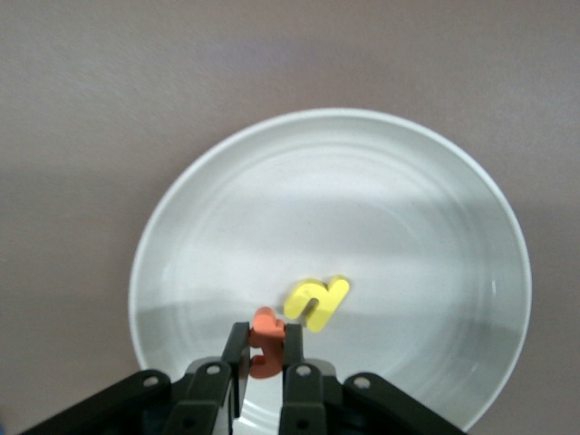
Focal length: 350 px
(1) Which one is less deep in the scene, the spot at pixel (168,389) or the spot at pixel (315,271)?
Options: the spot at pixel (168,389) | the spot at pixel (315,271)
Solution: the spot at pixel (168,389)
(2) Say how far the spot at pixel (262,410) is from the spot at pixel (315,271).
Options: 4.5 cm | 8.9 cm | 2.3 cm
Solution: 8.9 cm
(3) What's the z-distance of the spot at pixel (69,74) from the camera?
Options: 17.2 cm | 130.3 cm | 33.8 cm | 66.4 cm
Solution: 17.2 cm
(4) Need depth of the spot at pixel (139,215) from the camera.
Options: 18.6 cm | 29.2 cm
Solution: 18.6 cm
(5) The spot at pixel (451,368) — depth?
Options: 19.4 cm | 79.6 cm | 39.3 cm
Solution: 19.4 cm
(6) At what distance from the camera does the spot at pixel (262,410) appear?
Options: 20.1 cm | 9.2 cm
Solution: 20.1 cm
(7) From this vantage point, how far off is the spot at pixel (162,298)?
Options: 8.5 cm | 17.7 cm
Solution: 17.7 cm
